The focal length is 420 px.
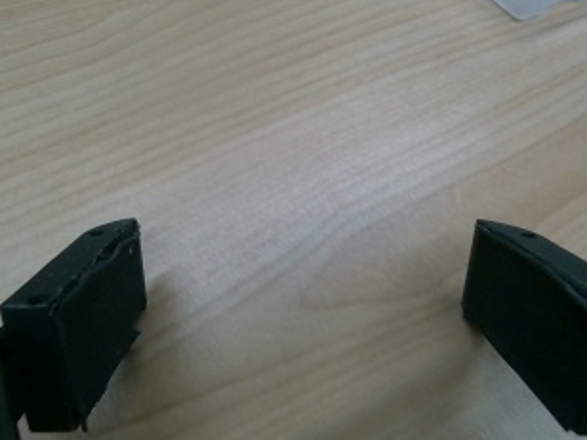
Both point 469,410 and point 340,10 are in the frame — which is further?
point 340,10

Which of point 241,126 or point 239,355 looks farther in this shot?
point 241,126

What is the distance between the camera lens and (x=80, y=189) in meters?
0.115

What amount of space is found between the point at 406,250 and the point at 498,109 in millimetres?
62

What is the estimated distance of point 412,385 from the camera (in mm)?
96

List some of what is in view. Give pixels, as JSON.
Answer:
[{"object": "box", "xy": [538, 0]}]

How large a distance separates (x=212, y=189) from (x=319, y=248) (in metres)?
0.035

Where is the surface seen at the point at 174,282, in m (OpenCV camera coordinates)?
(-0.031, 0.016, 0.104)

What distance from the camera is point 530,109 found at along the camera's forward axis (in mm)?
139

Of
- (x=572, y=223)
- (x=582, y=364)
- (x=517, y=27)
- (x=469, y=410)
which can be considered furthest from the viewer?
(x=517, y=27)

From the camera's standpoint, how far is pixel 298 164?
0.123m

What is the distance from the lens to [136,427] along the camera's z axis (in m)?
0.088

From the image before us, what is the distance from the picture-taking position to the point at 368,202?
119mm

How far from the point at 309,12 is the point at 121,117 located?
82 mm

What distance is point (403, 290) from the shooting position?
4.21 inches

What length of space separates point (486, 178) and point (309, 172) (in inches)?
2.04

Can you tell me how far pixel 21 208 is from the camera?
0.111m

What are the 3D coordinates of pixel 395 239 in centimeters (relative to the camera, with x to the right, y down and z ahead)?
(2.7, 0.5, 11.4)
